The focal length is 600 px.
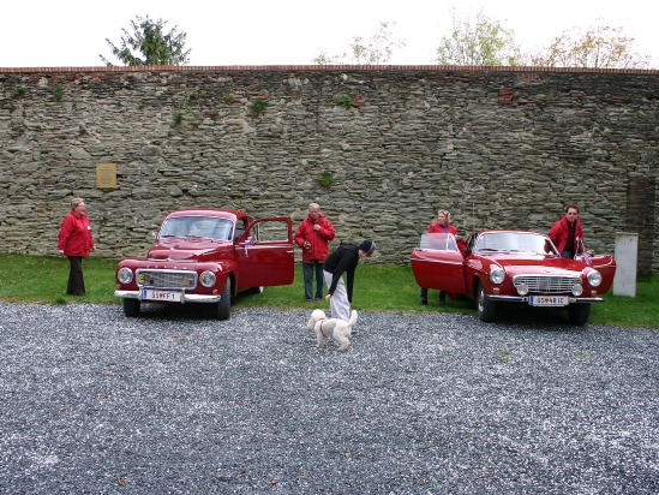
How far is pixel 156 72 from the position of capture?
1394 centimetres

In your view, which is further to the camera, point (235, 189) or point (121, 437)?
point (235, 189)

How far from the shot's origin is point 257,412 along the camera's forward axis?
15.5 feet

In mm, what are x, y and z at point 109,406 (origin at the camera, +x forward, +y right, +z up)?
(4815, -1766, -1278)

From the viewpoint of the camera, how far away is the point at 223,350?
6.73 metres

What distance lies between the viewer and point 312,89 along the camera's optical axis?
13861mm

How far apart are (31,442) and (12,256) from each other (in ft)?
36.9

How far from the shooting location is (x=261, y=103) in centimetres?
1382

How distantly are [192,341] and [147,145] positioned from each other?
813 cm

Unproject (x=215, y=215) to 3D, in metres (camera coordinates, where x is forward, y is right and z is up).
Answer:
(9.81, -1.86, 0.52)

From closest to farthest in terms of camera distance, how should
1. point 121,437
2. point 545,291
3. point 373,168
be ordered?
1. point 121,437
2. point 545,291
3. point 373,168

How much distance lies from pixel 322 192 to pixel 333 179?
394 mm

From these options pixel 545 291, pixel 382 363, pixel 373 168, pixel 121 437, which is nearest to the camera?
pixel 121 437

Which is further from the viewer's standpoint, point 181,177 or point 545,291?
point 181,177

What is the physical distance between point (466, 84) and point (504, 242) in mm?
5674

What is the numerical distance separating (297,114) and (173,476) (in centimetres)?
1117

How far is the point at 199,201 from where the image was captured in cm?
1399

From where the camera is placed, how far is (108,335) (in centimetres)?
733

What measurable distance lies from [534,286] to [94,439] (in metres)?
5.85

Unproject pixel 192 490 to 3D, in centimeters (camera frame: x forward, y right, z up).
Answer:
(345, -79, -140)

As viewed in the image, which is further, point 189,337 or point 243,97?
point 243,97

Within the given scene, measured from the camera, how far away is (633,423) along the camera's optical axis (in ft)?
15.2

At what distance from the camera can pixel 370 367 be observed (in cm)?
612
